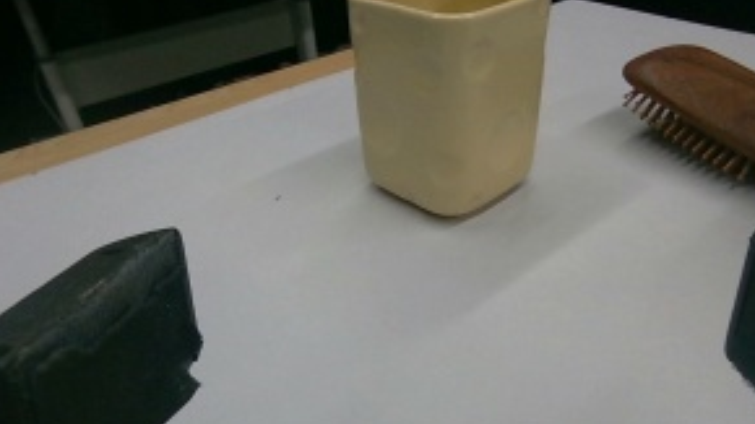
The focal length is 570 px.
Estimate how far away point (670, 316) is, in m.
0.256
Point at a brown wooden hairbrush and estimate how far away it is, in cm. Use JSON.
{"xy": [717, 110], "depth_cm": 33.2}
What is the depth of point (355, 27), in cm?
27.9
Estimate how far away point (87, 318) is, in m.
0.067
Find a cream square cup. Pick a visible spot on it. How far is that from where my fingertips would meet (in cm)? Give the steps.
Where the fingertips would meet: at (474, 283), depth ~ 11.2 cm
Cream square cup: at (449, 24), depth ~ 24.4 cm
Forward = object depth - fingertip depth = 24.4 - 11.2 = 13.2 cm
Right of the fingertips ~ 0.1 cm
Down from the fingertips ~ -11.0 cm
Straight-line distance = sqrt(forward**2 + right**2 + down**2) = sqrt(13.2**2 + 0.1**2 + (-11.0)**2) = 17.2 cm
